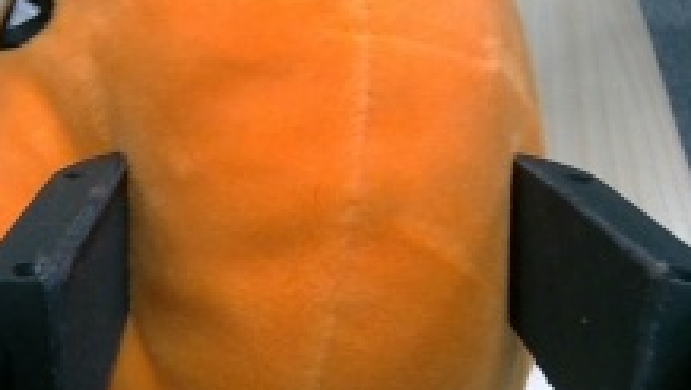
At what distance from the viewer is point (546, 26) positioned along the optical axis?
276 mm

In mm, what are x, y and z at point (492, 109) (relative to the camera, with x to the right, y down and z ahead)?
(18, -11, 88)

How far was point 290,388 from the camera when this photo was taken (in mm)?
79

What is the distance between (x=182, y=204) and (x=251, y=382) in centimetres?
2.2

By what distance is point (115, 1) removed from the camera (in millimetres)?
93

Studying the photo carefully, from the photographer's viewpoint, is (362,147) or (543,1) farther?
(543,1)

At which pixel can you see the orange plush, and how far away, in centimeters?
[251, 172], 7.7 centimeters

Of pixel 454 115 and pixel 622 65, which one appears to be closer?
pixel 454 115

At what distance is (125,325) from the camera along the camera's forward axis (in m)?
0.084

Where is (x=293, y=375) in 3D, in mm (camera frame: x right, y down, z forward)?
(-6, 20, 79)

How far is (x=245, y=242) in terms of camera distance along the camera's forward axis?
0.078 m

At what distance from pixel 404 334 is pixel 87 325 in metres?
0.036

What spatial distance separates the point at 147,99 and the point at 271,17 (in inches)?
0.71

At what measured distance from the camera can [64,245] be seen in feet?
0.216

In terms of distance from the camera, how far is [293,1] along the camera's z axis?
79 millimetres

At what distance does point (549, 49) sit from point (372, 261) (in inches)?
8.23

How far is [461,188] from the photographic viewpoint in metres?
0.085

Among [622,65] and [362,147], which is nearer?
[362,147]
